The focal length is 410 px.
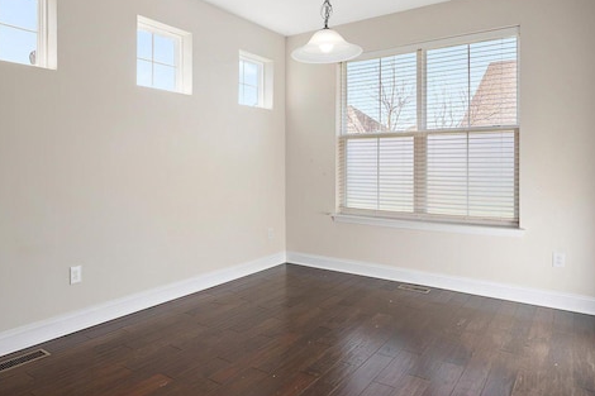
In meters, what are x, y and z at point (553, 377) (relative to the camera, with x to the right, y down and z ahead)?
(1.48, 1.03, 2.49)

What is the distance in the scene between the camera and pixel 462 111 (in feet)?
13.1

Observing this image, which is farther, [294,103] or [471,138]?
[294,103]

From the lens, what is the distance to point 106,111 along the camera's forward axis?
321cm

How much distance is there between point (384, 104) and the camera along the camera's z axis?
447cm

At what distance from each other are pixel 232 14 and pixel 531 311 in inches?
158

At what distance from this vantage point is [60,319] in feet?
9.87

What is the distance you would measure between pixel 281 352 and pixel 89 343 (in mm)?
1351

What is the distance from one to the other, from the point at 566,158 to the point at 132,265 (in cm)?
377

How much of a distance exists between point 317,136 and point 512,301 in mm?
2633

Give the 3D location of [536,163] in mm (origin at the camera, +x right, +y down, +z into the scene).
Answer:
(2093, -308, 3648)

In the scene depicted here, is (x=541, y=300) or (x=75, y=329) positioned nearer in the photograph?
(x=75, y=329)

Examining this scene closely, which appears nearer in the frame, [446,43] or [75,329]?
[75,329]

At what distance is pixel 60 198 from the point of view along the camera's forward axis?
9.69ft

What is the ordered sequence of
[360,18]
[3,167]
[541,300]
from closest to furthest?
[3,167] < [541,300] < [360,18]

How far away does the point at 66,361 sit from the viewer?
263cm

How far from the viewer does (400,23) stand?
14.0 feet

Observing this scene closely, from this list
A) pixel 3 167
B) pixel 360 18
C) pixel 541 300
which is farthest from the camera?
pixel 360 18

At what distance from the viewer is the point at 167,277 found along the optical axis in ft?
12.4

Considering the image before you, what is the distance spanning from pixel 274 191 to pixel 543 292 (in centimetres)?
293

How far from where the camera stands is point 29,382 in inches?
93.4

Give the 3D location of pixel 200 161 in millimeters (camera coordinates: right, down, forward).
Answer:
(-961, -370, 4043)

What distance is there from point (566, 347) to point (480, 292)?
1108 millimetres
